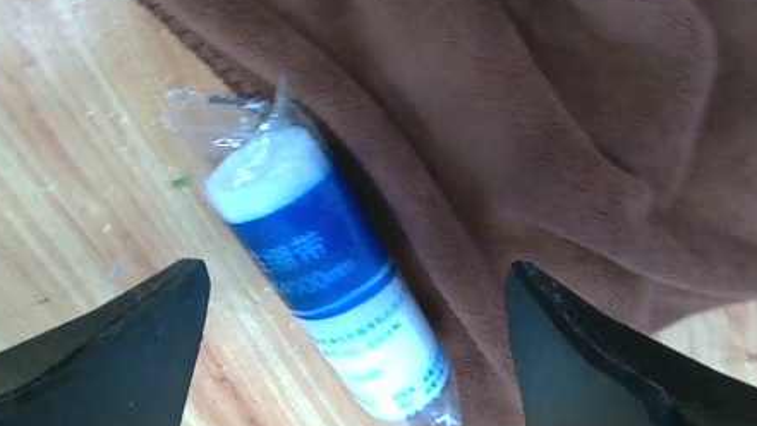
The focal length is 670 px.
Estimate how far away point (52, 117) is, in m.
0.163
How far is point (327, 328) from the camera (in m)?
0.170
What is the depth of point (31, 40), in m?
0.154
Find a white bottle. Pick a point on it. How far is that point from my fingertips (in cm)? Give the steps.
Where the fingertips would meet: at (353, 277), depth ≈ 14.9 cm
White bottle: at (278, 193), depth ≈ 15.1 cm
Ahead = object depth − fingertip depth = 15.1 − 14.9 = 0.2 cm
Right of the fingertips ≈ -1.7 cm
Down from the fingertips ≈ -1.9 cm
Straight-line distance = √(ahead² + right² + down²) = √(0.2² + (-1.7)² + (-1.9)²) = 2.6 cm
